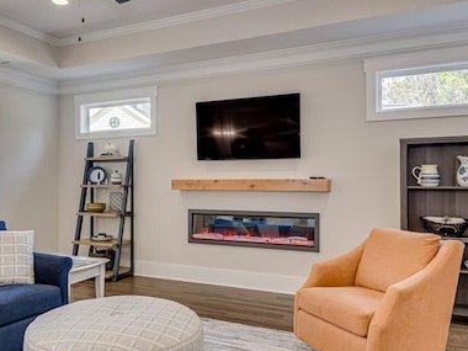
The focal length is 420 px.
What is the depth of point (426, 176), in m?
3.873
